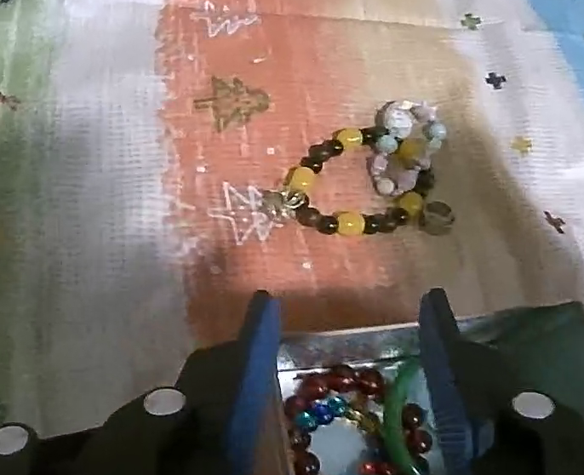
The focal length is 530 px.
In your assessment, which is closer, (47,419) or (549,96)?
(47,419)

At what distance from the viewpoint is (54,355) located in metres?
0.206

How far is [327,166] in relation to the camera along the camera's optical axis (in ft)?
0.930

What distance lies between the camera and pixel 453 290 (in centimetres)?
26.8

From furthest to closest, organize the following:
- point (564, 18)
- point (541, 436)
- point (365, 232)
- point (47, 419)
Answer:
point (564, 18) > point (365, 232) > point (47, 419) > point (541, 436)

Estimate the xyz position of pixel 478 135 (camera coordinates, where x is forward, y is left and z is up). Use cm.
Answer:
(31.8, -12.0, 6.5)

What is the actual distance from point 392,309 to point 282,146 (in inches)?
4.12

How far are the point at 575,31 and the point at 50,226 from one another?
441 mm

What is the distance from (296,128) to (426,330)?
0.650 ft

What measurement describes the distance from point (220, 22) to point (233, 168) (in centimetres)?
10.8

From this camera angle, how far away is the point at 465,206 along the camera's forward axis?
0.293 metres

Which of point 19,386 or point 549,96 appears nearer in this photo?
point 19,386

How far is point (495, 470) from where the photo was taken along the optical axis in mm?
68

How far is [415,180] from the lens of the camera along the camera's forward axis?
0.952 feet

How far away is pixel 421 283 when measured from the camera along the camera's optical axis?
0.265 metres

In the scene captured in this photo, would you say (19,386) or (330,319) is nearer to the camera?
(19,386)

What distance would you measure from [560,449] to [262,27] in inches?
12.02

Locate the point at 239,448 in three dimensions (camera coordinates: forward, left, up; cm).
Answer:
(8.0, 0.9, -3.4)

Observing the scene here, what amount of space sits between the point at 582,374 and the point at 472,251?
10.1 cm

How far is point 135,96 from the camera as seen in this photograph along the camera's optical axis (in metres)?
0.273

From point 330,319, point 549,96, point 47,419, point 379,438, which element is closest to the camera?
point 47,419

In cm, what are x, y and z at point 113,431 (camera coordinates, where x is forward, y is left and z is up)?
(7.7, 2.9, -3.1)

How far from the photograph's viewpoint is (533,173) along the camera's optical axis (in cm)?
31.7
